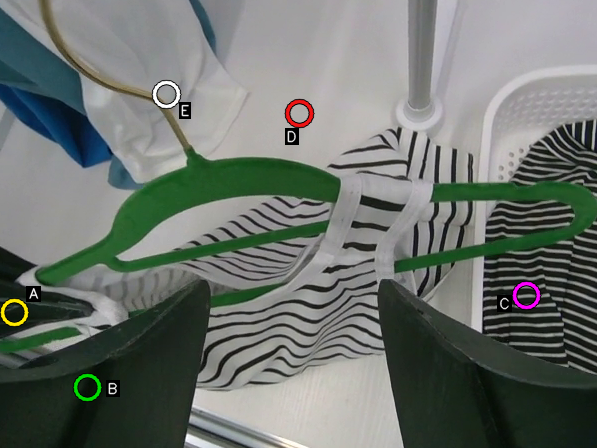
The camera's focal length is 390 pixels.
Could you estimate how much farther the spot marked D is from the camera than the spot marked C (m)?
That's about 0.144 m.

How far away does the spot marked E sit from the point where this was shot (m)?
0.507 m from the camera.

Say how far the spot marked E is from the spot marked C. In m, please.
They're about 0.481 m apart.

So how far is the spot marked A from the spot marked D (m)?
Around 0.405 m.

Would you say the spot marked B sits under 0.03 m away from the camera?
No.

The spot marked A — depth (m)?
I'd say 0.220 m.

